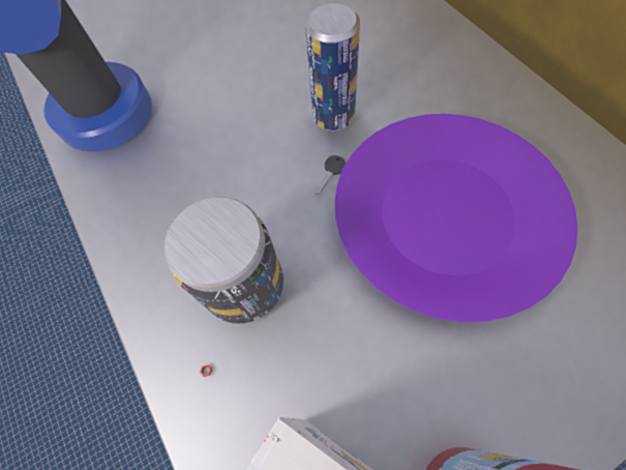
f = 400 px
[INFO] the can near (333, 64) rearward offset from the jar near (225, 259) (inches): 3.7
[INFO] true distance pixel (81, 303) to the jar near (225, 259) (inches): 53.0
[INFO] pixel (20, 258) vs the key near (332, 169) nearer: key near (332, 169)
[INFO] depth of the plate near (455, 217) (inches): 16.9
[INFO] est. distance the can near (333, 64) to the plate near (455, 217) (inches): 8.0
